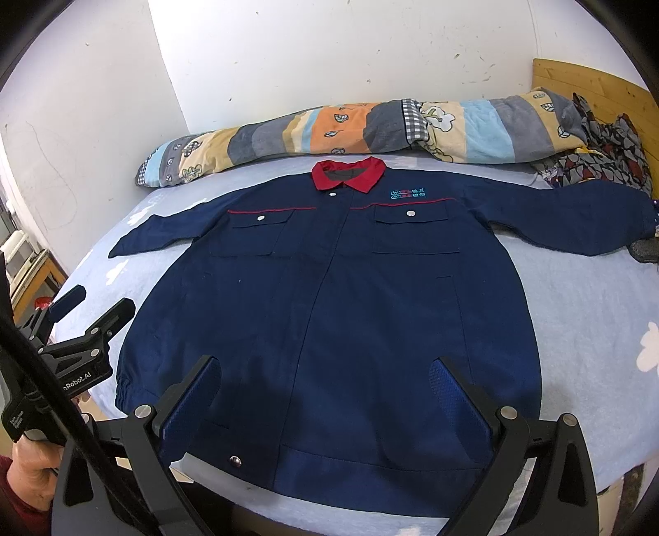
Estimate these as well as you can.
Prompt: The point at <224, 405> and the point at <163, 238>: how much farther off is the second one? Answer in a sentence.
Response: That's about 29.9 centimeters.

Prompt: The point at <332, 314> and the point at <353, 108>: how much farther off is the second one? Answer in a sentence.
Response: That's about 38.0 centimeters.

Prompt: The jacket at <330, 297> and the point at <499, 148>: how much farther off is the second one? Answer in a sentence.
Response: That's about 15.7 centimeters.

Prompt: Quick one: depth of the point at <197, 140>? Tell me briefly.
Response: Around 82.8 centimeters.

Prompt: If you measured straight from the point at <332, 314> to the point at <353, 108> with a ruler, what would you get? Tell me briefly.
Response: roughly 70.7 centimeters

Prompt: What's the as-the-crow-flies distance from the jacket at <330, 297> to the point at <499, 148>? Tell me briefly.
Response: Just about 58.5 centimeters.

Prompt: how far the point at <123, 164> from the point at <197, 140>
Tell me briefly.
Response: Approximately 45.6 centimeters.

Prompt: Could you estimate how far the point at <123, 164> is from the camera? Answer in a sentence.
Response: I'd say 83.2 centimeters.

